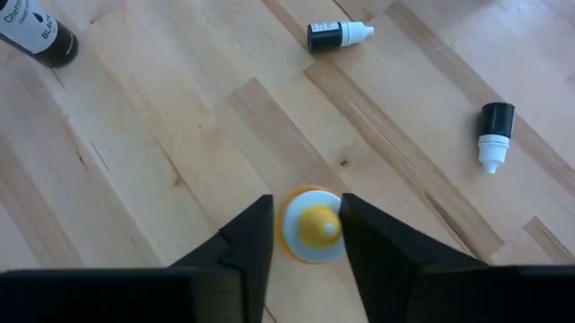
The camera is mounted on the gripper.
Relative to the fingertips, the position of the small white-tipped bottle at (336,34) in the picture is higher.
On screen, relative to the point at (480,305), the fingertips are higher.
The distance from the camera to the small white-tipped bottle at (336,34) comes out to 0.208 m.
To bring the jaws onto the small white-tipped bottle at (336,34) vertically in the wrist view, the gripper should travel 0.067 m up.
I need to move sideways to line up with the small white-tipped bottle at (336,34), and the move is 0.025 m to the right.
